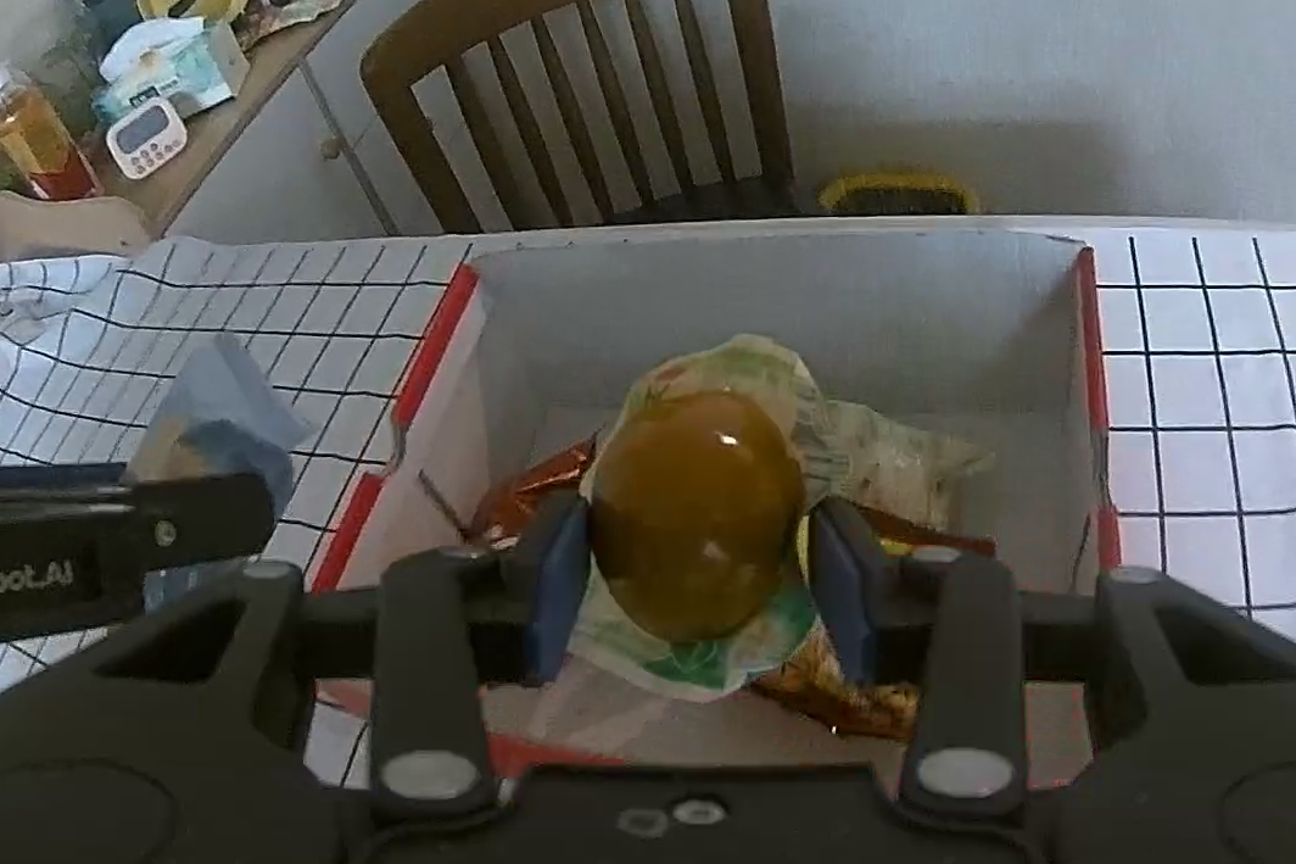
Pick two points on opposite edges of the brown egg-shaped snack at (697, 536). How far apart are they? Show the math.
Real size: about 3.8 cm
Endpoints: (697, 393), (697, 640)
Size in the image = 640 - 393 = 247 px
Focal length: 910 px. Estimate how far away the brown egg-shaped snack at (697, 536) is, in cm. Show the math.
Distance = focal length * real size / size in the image = 910 * 3.8 / 247 = 14.0 cm
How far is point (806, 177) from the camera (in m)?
1.320
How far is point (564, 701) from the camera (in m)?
0.363
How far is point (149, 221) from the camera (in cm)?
70.6
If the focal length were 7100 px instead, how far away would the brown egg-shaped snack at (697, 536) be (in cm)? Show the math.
Distance = focal length * real size / size in the image = 7100 * 3.8 / 247 = 109.2 cm
